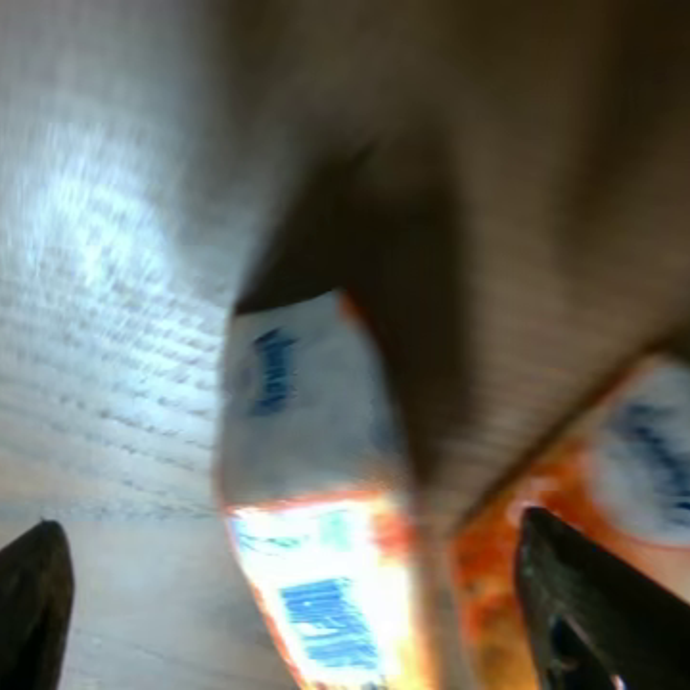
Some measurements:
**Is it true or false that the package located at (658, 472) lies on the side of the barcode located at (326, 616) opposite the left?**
true

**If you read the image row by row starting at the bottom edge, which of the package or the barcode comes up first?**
the barcode

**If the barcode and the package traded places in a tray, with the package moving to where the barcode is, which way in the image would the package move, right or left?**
left

